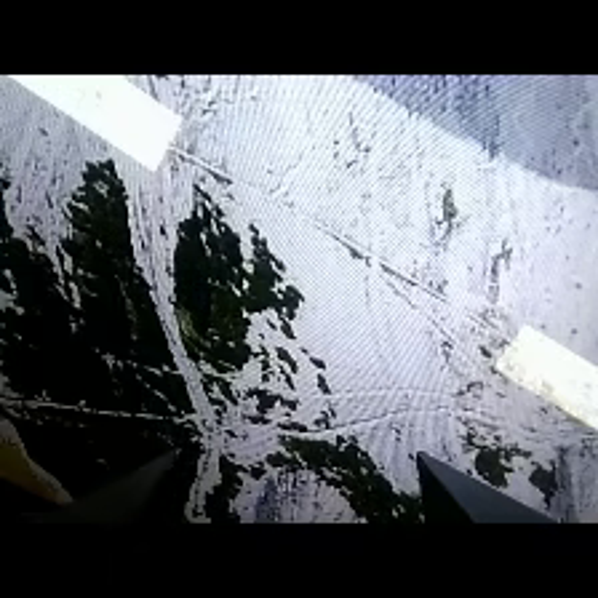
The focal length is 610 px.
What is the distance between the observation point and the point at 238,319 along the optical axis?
366 mm

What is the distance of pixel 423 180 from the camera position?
1.087 ft

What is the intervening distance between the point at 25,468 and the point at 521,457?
324mm

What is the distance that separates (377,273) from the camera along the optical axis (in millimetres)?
351

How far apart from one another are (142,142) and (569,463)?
32.4 cm

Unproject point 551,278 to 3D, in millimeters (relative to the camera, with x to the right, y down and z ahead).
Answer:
(165, -30, 347)

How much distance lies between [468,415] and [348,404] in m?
0.074

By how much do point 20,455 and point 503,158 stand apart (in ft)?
1.135

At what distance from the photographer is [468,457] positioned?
390mm

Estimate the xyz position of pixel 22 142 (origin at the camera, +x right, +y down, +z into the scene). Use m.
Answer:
(-0.129, -0.104, 0.335)

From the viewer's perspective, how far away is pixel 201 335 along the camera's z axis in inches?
14.61

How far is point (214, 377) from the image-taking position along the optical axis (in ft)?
1.248

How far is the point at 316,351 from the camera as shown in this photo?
1.215 ft

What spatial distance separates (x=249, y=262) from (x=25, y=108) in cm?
14.6

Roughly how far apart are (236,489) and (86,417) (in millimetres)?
109

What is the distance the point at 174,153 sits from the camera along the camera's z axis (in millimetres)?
333

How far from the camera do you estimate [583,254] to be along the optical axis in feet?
1.119

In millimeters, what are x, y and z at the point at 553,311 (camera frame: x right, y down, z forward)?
(170, -12, 354)
